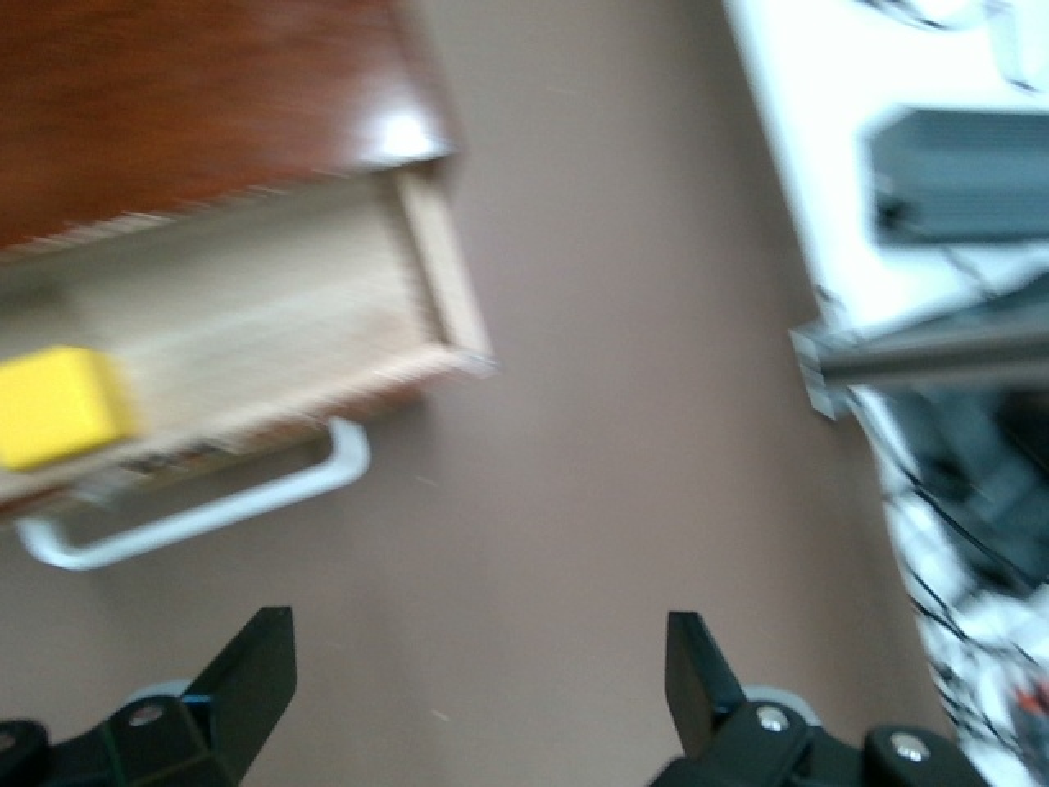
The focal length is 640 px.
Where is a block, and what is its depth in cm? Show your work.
Pixel: (58, 407)
Endpoints: (41, 351), (73, 457)
Size in the image = sqrt((73 - 41)^2 + (457 - 351)^2) = 111 px
Real size: about 5.3 cm
Distance from the camera = focal length * real size / size in the image = 640 * 5.3 / 111 = 30.6 cm
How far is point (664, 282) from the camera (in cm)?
56.9
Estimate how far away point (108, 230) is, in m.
0.28
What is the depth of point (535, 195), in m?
0.54
